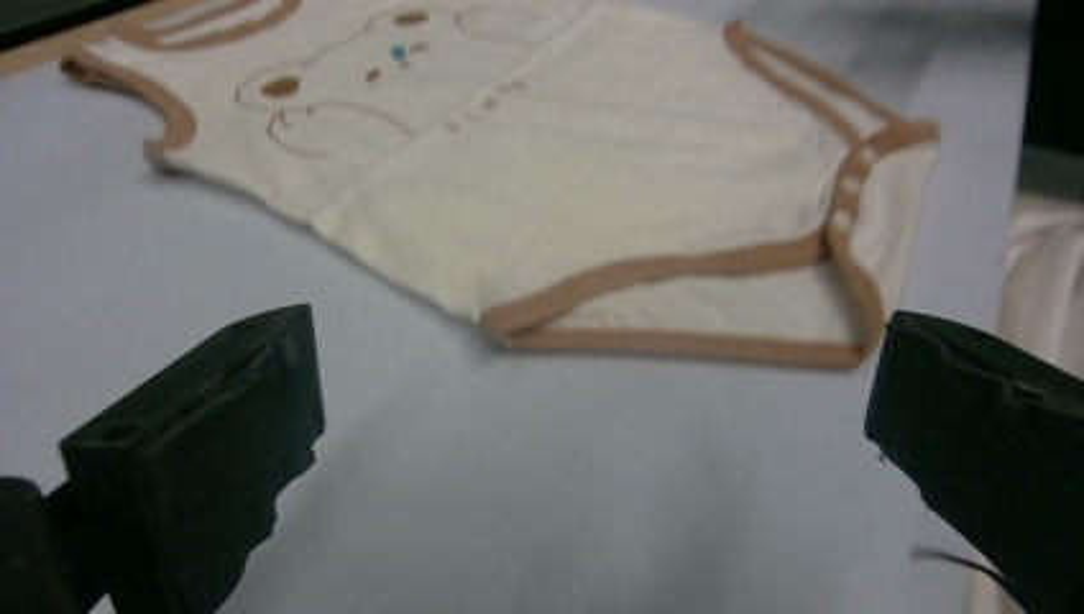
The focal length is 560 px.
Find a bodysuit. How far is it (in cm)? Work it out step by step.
Position in the image: (576, 180)
Edges: (144, 150), (920, 197)
Size in the image = sqrt((920 - 144)^2 + (197 - 150)^2) = 777 px
Physical size ≈ 35.1 cm
Depth = focal length * physical size / size in the image = 560 * 35.1 / 777 = 25.3 cm
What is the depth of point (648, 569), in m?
0.14
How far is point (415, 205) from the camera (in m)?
0.23
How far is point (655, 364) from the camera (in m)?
0.18
